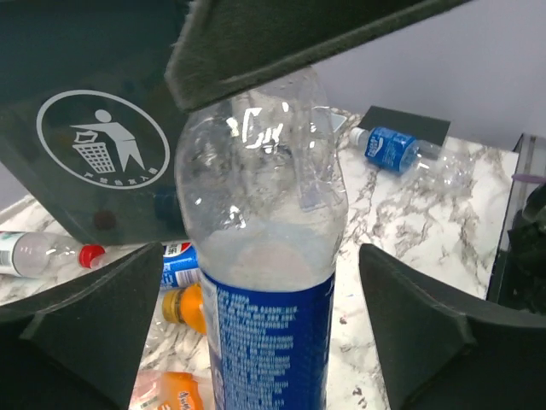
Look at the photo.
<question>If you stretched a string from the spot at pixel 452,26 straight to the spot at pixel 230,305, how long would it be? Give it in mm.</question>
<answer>Just about 655 millimeters.</answer>
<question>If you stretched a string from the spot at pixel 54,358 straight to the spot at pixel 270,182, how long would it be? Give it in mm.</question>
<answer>Just about 66 millimeters.</answer>
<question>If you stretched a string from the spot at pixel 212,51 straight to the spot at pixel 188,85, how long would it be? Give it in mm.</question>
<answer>Just about 11 millimeters.</answer>
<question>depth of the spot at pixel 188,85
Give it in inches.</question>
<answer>It's roughly 3.5 inches from the lens.</answer>
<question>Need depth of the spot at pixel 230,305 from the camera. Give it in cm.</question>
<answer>Around 10.1 centimeters.</answer>
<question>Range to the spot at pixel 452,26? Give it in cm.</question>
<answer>I'd estimate 56.4 centimeters.</answer>
